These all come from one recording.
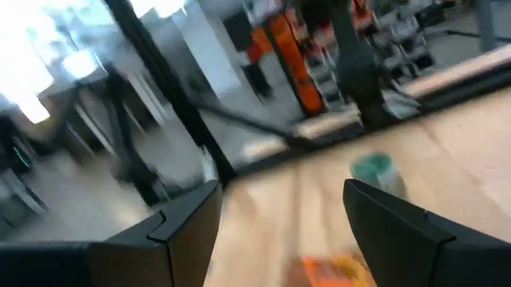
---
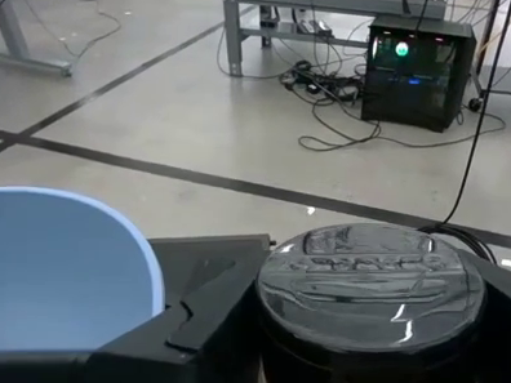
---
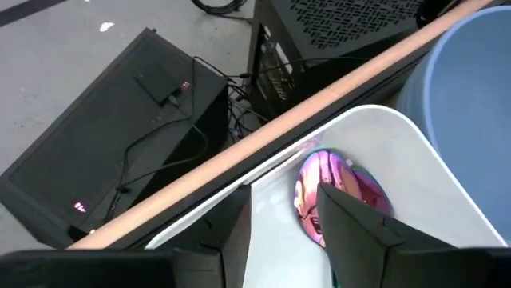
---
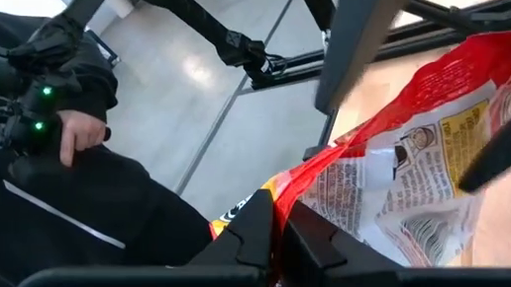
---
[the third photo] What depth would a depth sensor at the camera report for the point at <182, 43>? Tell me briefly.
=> Roughly 45.0 inches.
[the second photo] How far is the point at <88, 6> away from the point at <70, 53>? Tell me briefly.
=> Around 47.2 inches.
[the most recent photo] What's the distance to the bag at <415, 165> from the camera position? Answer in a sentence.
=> The camera is 4.3 inches from the bag at <415, 165>.
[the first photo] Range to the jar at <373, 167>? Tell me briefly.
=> Depth: 10.7 inches.
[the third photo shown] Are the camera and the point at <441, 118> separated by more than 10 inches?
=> nope
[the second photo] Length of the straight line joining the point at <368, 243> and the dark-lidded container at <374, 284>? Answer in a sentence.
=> It comes to 0.6 inches.
